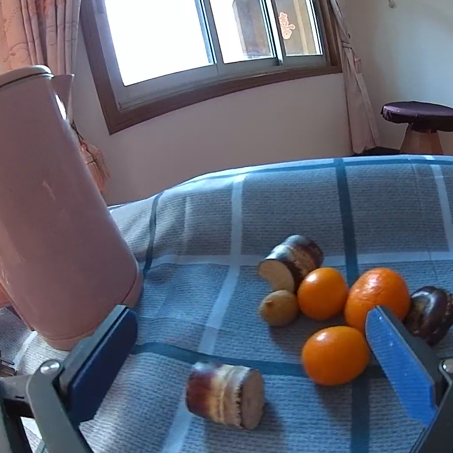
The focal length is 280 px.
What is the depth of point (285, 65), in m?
1.50
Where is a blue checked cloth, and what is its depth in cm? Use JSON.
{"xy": [294, 439], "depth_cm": 11.7}
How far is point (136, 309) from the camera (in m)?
0.23
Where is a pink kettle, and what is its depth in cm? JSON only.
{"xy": [33, 209], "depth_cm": 15.5}
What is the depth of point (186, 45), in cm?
104.3
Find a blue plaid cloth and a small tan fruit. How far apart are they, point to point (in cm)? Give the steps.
Blue plaid cloth: at (303, 209), depth ≈ 25.6 cm
Small tan fruit: at (279, 307), depth ≈ 18.4 cm
Offset across the image ≈ 7.8 cm
Depth offset = 25.6 − 18.4 = 7.2 cm
Straight-line distance = √(offset across the image² + depth offset²) = √(7.8² + 7.2²) = 10.6 cm
